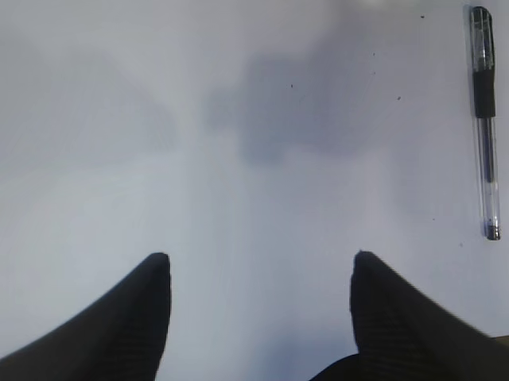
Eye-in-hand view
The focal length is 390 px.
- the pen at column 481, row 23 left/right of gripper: right
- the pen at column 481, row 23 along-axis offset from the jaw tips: 165 mm
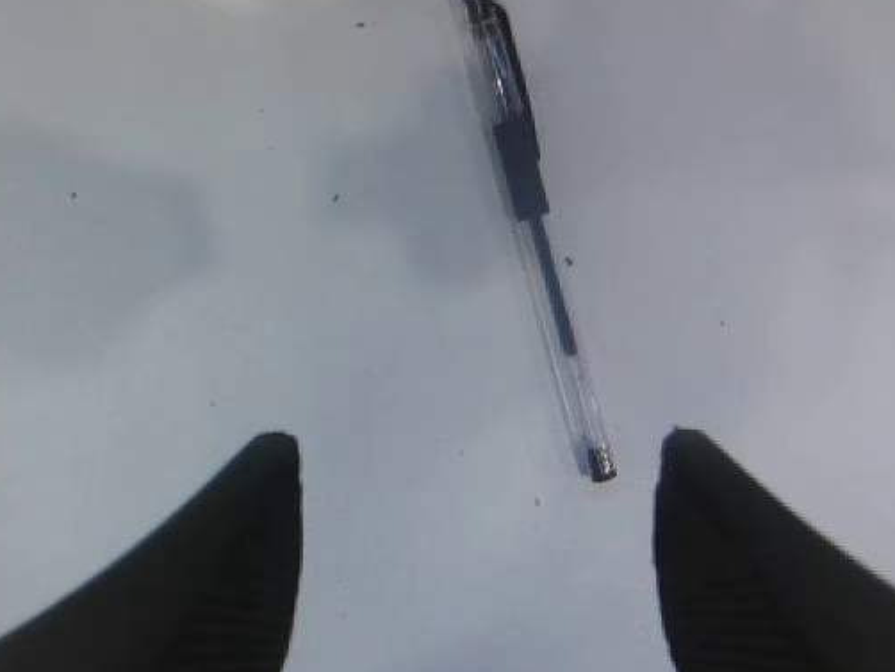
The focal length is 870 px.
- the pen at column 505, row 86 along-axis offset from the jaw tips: 164 mm
